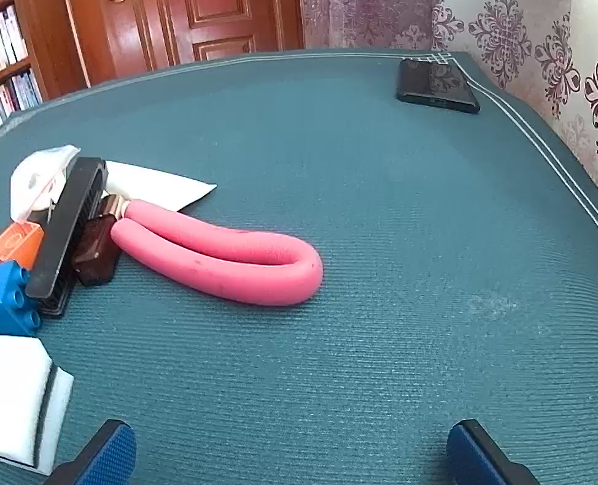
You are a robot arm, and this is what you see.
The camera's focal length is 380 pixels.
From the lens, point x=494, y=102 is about 33 centimetres away.
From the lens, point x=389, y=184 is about 22 centimetres away.
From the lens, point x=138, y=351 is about 14 centimetres away.
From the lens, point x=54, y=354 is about 14 centimetres away.
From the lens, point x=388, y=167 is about 23 centimetres away.
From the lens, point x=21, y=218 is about 18 centimetres away.
